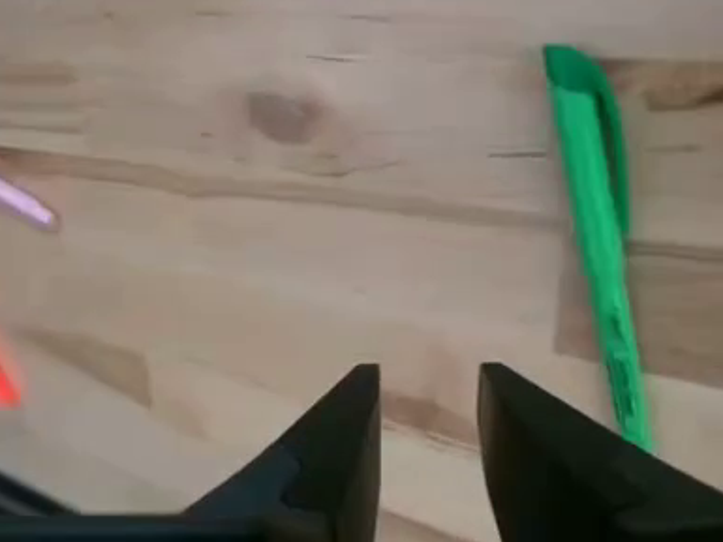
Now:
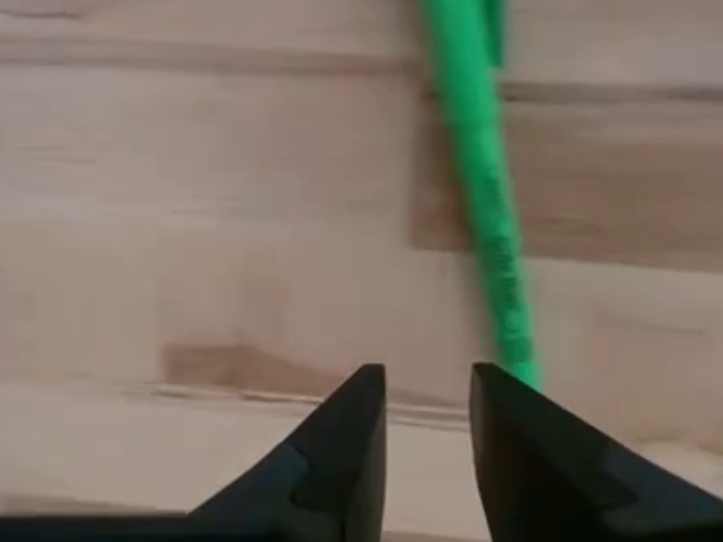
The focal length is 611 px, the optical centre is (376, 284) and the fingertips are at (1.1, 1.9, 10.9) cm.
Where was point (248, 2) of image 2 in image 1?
[451, 174]
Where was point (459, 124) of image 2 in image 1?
[590, 272]
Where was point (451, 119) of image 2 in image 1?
[585, 267]
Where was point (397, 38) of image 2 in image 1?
[555, 204]
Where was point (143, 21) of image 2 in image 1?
[383, 182]
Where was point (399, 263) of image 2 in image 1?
[547, 363]
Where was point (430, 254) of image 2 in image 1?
[570, 359]
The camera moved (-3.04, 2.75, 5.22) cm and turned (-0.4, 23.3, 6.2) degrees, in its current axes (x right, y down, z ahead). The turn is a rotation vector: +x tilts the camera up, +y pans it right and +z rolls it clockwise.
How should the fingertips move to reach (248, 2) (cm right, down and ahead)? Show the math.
Same point in image 1: (451, 174)
Lens distortion: small
With the camera's turn undone = (451, 174) rotated by (0.4, -23.3, -6.2) degrees = (184, 171)
Shift in y = 171 - 2 = 169 px
Pixels from centre = 171 - 284 = -113 px
Depth = (focal length * move down - pixels from centre * move ahead) / shift = (611 * 2.75 - (-113) * 5.22) / 169 = (1680.25 - (-589.86)) / 169 = 2270.11 / 169 = 13.4 cm
Right of the camera = (x - centre x) * depth / focal length = (248 - 376) * 13.4 / 611 = -2.8 cm
Down from the camera = (y - centre y) * depth / focal length = (2 - 284) * 13.4 / 611 = -6.2 cm
From the fingertips = (right, down, depth) - fingertips = (-2.8, -6.2, 13.4) - (1.1, 1.9, 10.9) = (-3.9, -8.1, 2.5) cm
Would closing now pinch that exact spot? no
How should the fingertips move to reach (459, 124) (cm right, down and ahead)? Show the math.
Same point in image 1: (590, 272)
Lens distortion: small
With the camera's turn undone = (590, 272) rotated by (0.4, -23.3, -6.2) degrees = (331, 260)
Shift in y = 260 - 124 = 136 px
Pixels from centre = 260 - 284 = -24 px
Depth = (focal length * move down - pixels from centre * move ahead) / shift = (611 * 2.75 - (-24) * 5.22) / 136 = (1680.25 - (-125.28)) / 136 = 1805.53 / 136 = 13.3 cm
Right of the camera = (x - centre x) * depth / focal length = (459 - 376) * 13.3 / 611 = 1.8 cm
Down from the camera = (y - centre y) * depth / focal length = (124 - 284) * 13.3 / 611 = -3.5 cm
From the fingertips = (right, down, depth) - fingertips = (1.8, -3.5, 13.3) - (1.1, 1.9, 10.9) = (0.7, -5.4, 2.4) cm
Would closing now pinch that exact spot? no
